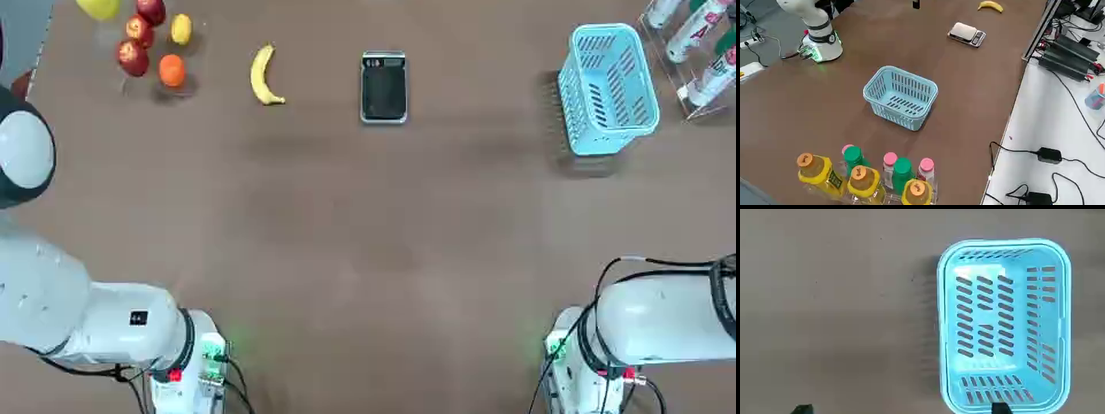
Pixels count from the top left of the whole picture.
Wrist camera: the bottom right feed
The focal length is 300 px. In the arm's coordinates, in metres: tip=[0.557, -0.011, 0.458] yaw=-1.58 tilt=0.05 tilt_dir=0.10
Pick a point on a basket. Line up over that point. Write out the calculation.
Basket: pixel (944, 329)
Spot straight below the gripper: (919, 313)
Error right in the image ≈ 0.040 m
Error up in the image ≈ -0.010 m
Image right, in the arm's axes = (cos(yaw), sin(yaw)) = (cos(-1.58), sin(-1.58)) = (-0.009, -1.000)
Image up, in the arm's axes = (-sin(yaw), cos(yaw)) = (1.000, -0.009)
Move = error right · image right + error up · image up = 0.040 · (-0.009, -1.000) + (-0.010) · (1.000, -0.009) = (-0.010, -0.040) m
New position = tip + move = (0.557, -0.011) + (-0.010, -0.040) = (0.547, -0.051) m
Length of the move = √((-0.010)² + (-0.040)²) = 0.041 m
Lined up to begin with (within 0.02 m)? 0.041 ≥ 0.02, so no
